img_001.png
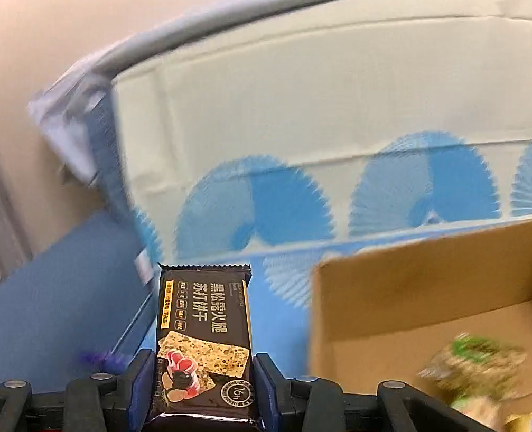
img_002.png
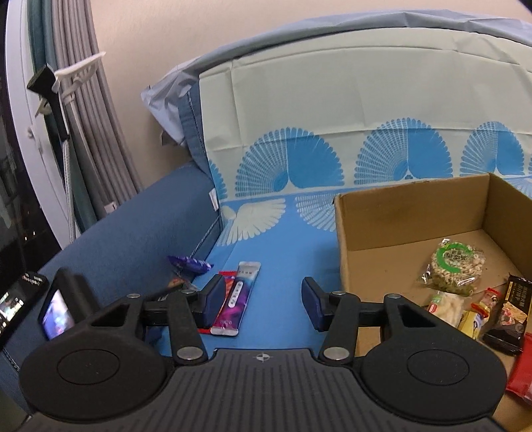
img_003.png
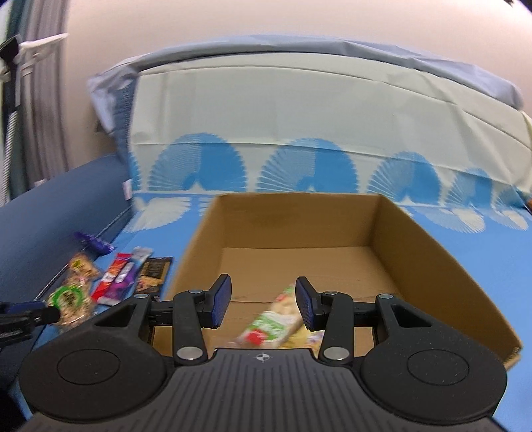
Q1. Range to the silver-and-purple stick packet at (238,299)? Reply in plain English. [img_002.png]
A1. The camera is separated from the silver-and-purple stick packet at (238,299) by 359mm.

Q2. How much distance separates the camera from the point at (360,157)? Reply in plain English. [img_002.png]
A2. Judging by eye, the point at (360,157) is 543mm from the camera.

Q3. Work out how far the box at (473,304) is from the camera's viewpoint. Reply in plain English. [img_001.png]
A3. Along the camera's viewing axis, the box at (473,304) is 394mm out.

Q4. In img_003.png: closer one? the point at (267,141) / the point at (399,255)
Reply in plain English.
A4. Between the point at (267,141) and the point at (399,255), the one closer to the camera is the point at (399,255).

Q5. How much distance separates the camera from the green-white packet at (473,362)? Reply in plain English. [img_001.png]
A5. Relative to the camera, the green-white packet at (473,362) sits at a depth of 280mm.

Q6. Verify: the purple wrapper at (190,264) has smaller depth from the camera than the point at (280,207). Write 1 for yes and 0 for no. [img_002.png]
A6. 1

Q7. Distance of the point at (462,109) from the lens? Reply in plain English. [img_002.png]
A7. Looking through the camera, the point at (462,109) is about 429mm away.

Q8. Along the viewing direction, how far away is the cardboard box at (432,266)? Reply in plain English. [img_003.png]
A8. The distance between the lens and the cardboard box at (432,266) is 245mm.

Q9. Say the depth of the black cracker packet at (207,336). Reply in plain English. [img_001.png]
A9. The black cracker packet at (207,336) has a depth from the camera of 133mm.

